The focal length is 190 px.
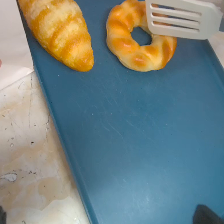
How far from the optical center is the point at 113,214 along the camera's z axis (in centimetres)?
22.6

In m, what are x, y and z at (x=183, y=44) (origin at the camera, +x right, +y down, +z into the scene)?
(0.113, -0.102, 0.316)

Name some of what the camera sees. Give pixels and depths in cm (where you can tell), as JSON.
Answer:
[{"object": "ring doughnut", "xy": [139, 37]}, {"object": "striped croissant", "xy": [54, 24], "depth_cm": 21.8}]

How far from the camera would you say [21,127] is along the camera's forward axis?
0.224m

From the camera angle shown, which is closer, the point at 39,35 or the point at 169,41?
the point at 39,35

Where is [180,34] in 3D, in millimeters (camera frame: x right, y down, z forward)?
(82, -87, 239)

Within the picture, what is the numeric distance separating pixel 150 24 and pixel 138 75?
64mm

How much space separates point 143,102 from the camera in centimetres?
27.0

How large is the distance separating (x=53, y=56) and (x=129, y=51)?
0.326 ft

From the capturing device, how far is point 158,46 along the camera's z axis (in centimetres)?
26.1

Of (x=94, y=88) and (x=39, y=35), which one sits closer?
(x=39, y=35)

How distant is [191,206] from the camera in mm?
254

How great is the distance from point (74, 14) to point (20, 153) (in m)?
0.167

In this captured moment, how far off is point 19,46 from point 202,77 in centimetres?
26.2

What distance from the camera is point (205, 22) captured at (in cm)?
22.1

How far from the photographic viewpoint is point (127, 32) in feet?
0.872

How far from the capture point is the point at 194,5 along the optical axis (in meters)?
0.212

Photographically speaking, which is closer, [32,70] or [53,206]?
[53,206]
